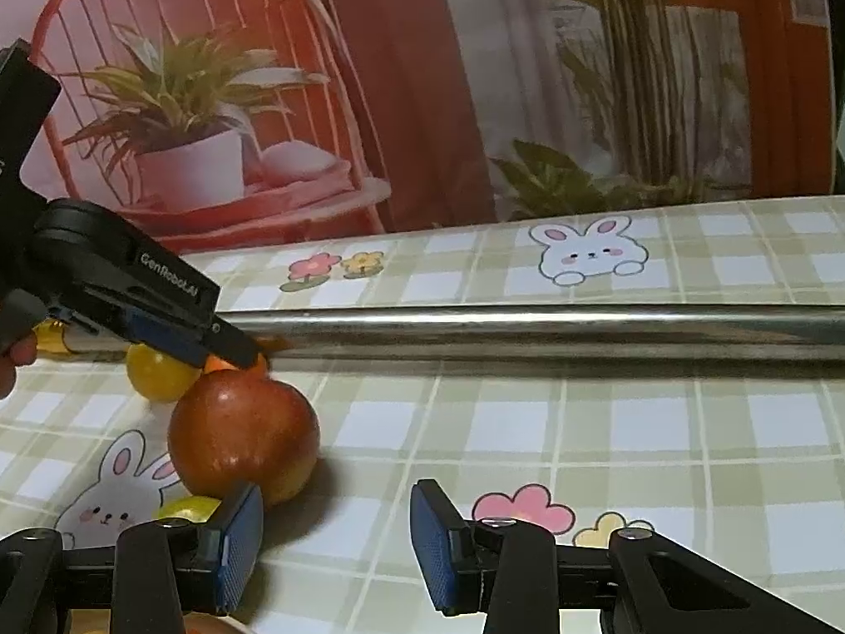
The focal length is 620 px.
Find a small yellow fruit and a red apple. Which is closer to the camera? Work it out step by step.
Small yellow fruit: pixel (158, 377), depth ≈ 35.2 cm
Red apple: pixel (237, 426), depth ≈ 25.6 cm
Depths: 25.6 < 35.2
Answer: red apple
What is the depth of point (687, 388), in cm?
25.4
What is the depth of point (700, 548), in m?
0.193
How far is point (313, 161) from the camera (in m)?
0.666
